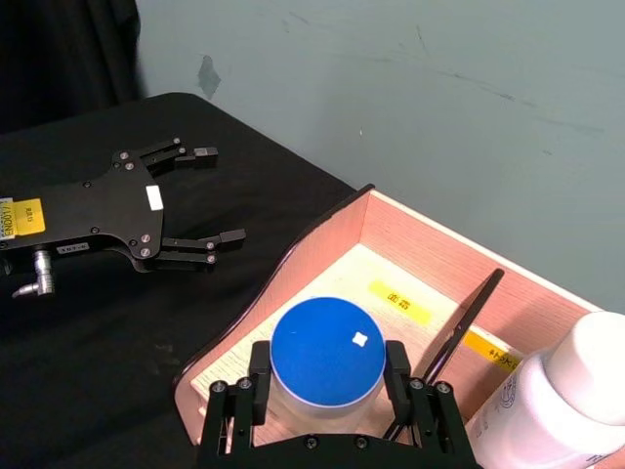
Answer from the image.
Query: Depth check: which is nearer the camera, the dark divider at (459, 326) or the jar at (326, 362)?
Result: jar
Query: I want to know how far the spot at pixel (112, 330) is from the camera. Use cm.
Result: 34.1
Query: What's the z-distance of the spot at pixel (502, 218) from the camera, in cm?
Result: 40.7
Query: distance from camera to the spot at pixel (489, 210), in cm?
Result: 41.4
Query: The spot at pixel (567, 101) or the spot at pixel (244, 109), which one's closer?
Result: spot at pixel (567, 101)
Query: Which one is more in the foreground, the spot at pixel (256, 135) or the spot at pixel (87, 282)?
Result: spot at pixel (87, 282)
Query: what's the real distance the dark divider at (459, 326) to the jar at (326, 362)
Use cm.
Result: 9.4
